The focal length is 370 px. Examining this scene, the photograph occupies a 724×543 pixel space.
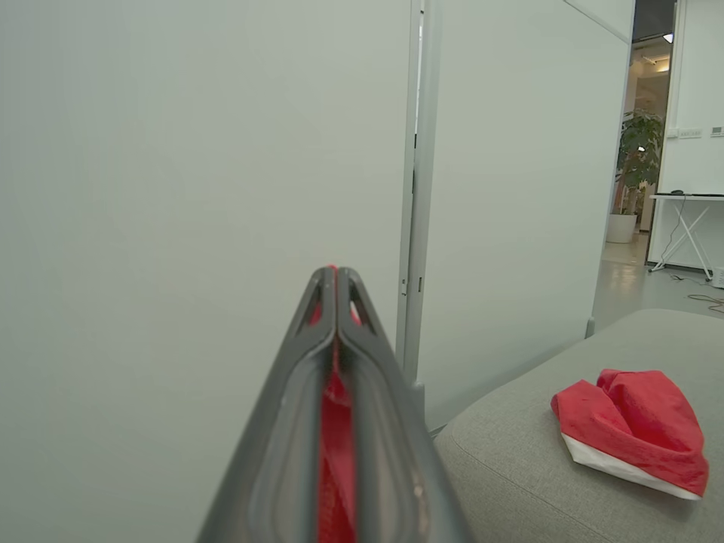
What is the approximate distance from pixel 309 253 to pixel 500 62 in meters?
0.650

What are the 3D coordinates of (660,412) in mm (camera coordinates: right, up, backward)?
(358, -169, -467)

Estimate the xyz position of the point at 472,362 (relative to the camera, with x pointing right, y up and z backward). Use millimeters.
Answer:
(302, -246, -1045)

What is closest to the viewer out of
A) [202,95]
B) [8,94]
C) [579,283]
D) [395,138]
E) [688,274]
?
[8,94]

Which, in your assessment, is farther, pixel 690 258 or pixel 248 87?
pixel 690 258

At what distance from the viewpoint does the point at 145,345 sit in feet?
1.644

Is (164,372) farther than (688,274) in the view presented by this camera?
No

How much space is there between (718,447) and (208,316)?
73.5 centimetres

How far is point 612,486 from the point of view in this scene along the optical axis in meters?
0.460

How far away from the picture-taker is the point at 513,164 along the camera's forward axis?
0.975 meters

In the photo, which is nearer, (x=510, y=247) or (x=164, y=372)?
(x=164, y=372)

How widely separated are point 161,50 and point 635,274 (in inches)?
169.32

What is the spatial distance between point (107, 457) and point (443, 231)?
757mm

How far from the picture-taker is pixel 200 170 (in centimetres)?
49.9

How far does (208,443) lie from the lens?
597 mm

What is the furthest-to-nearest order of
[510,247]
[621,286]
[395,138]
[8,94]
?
[621,286]
[510,247]
[395,138]
[8,94]

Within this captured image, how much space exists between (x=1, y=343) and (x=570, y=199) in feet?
4.557

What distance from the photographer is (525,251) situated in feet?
3.589

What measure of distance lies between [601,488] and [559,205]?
900 millimetres

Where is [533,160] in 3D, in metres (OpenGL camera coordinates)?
(0.463, 0.302, -1.023)

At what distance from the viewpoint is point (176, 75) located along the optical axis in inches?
17.78

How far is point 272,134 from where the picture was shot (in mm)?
559

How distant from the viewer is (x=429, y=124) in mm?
771
